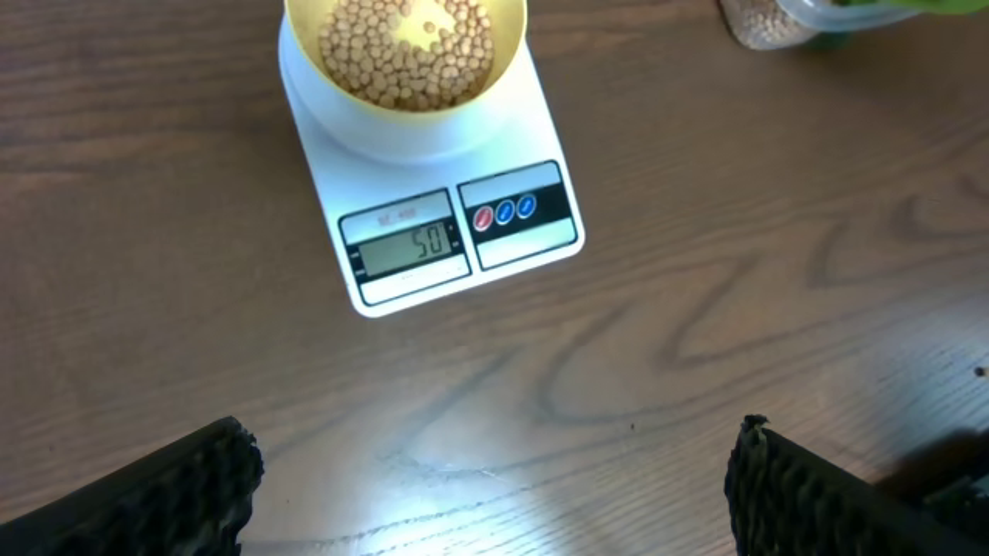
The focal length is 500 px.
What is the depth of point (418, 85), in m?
0.27
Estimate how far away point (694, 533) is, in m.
0.34
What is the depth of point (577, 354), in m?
0.34
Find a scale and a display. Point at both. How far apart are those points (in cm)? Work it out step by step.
Scale: at (455, 216), depth ≈ 30.7 cm
Display: at (404, 249), depth ≈ 30.0 cm
Gap across the image ≈ 3.6 cm
Depth gap = 30.7 - 30.0 = 0.7 cm
Total distance = √(gap across the image² + depth gap²) = √(3.6² + 0.7²) = 3.7 cm
